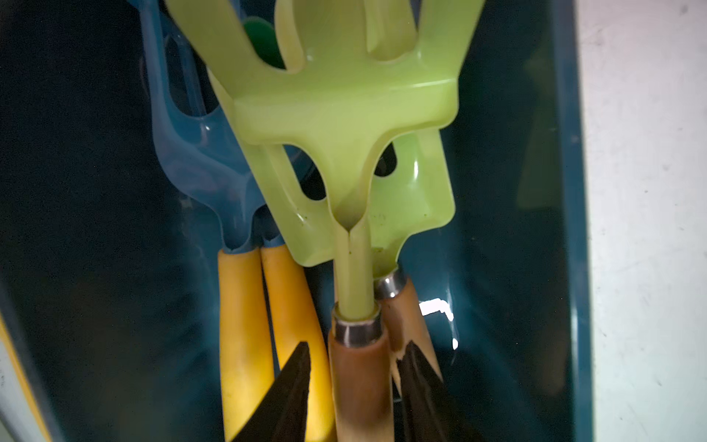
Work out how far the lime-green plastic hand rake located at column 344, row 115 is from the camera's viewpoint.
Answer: About 75mm from the camera.
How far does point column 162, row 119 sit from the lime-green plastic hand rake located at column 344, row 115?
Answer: Close to 79mm.
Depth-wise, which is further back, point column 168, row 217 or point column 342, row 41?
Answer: Point column 168, row 217 is the more distant one.
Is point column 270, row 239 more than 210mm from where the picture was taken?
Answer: no
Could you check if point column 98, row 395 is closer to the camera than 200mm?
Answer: yes
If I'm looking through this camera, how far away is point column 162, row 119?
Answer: The depth is 100mm.
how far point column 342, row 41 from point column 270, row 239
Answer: That's roughly 80mm.
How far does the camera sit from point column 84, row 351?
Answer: I'd say 89mm.
